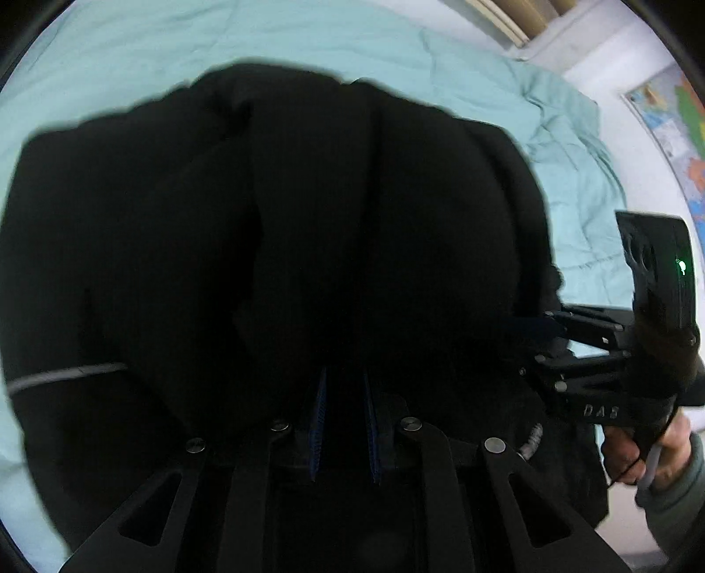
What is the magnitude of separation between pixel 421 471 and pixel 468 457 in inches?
0.73

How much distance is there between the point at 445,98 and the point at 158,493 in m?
0.51

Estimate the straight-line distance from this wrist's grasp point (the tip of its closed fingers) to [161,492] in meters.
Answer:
0.10

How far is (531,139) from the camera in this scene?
40.5 cm

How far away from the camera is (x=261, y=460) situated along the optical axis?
0.06 meters

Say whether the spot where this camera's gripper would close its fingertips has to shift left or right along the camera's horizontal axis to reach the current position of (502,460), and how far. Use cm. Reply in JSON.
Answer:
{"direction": "right", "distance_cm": 4.3}

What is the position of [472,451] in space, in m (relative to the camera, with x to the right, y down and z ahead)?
(0.037, 0.045, 0.067)

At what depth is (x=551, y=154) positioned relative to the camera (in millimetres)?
416

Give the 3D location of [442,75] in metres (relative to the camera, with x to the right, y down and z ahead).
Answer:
(0.169, -0.398, 0.343)

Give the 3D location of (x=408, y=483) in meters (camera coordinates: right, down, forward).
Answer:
(0.017, 0.052, 0.064)

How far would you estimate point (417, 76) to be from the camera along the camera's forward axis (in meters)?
0.32

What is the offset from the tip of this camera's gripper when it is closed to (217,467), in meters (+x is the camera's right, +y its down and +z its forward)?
(-0.036, 0.012, -0.072)

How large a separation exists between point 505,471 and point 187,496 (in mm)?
80

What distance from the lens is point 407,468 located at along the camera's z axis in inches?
2.48

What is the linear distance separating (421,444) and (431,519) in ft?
0.09

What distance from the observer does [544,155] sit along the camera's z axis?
407mm

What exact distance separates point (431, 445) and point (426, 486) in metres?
0.02

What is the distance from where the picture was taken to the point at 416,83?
1.034 feet

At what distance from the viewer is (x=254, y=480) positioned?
5.3 centimetres

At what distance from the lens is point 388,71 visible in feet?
1.01
